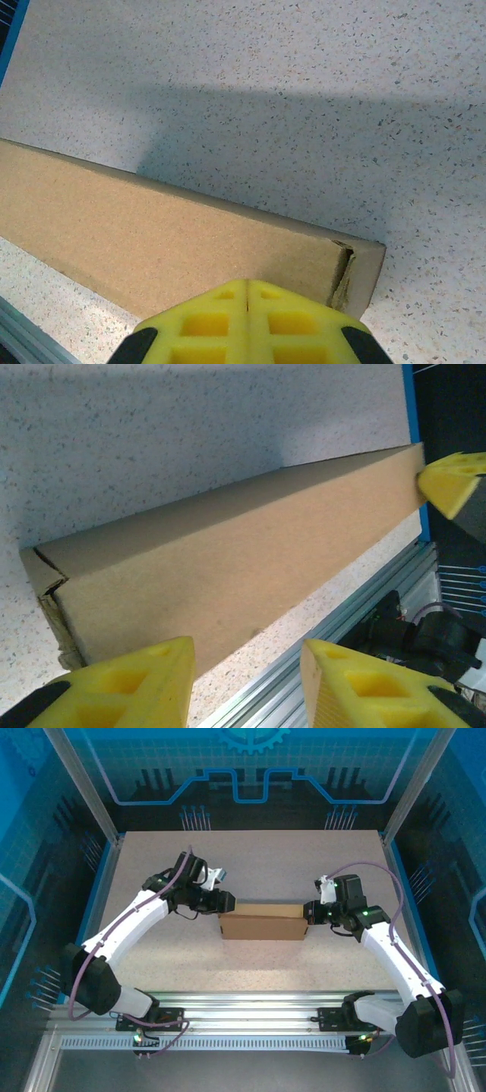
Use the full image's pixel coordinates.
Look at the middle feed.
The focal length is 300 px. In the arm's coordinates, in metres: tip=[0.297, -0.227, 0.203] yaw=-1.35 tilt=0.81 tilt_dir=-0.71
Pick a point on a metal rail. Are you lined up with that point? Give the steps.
Metal rail: pixel (341, 630)
Spot straight below the gripper: (195, 629)
Gap right in the picture ≈ 0.354 m
Gap up in the picture ≈ -0.106 m
Picture right, in the arm's axes = (cos(yaw), sin(yaw)) = (cos(-1.35), sin(-1.35)) = (0.219, -0.976)
Picture up, in the arm's axes = (-sin(yaw), cos(yaw)) = (0.976, 0.219)
Move = gap right × picture right + gap up × picture up = 0.354 × (0.219, -0.976) + (-0.106) × (0.976, 0.219) = (-0.026, -0.369) m
Goal = tip + move = (0.297, -0.227) + (-0.026, -0.369) = (0.271, -0.596) m
Distance to move = √((-0.026)² + (-0.369)²) = 0.370 m
Lined up (within 0.02 m)? 0.370 ≥ 0.02, so no
